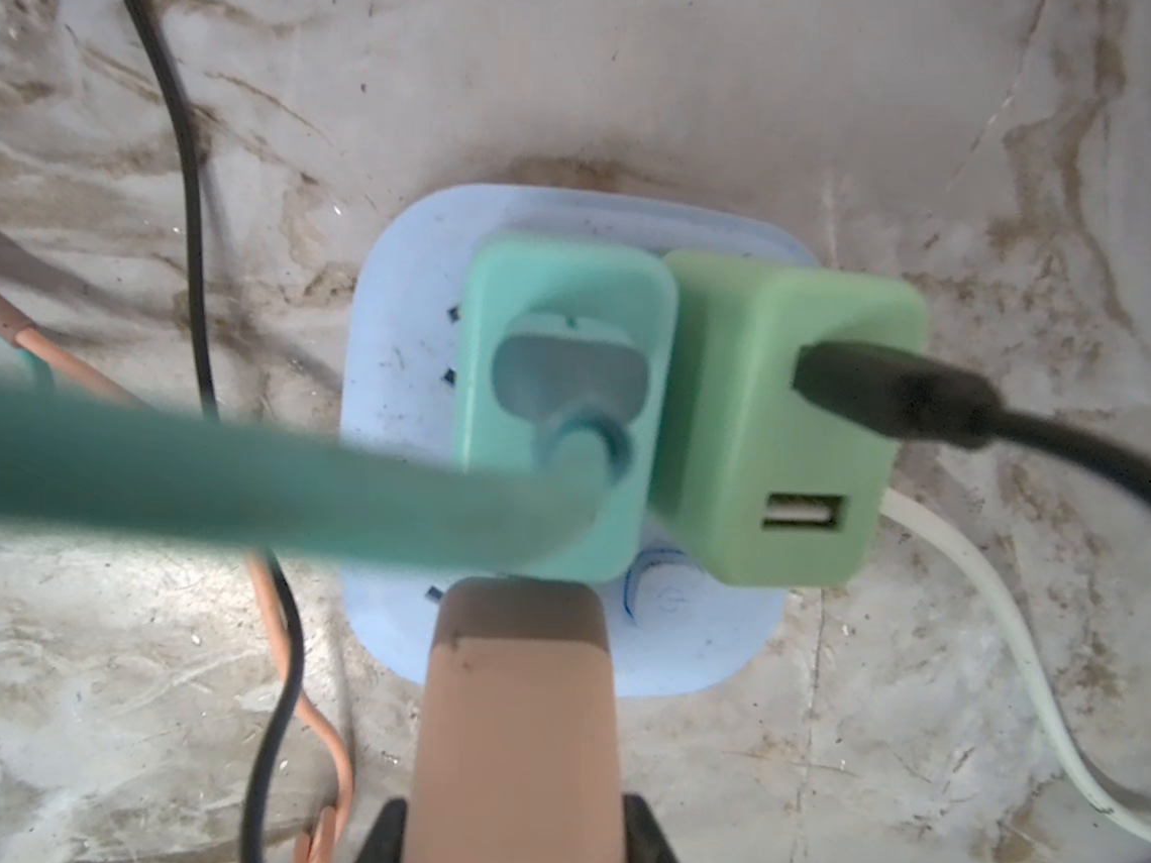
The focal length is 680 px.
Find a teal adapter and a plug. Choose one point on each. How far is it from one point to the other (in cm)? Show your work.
Teal adapter: pixel (566, 307), depth ≈ 7.8 cm
Plug: pixel (768, 474), depth ≈ 8.6 cm
Difference in the image plane ≈ 3.2 cm
Depth difference = 8.6 - 7.8 = 0.8 cm
Distance = √(difference in the image plane² + depth difference²) = √(3.2² + 0.8²) = 3.3 cm
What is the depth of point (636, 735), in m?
0.19
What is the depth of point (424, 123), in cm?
14.2
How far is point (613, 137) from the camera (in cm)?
14.7
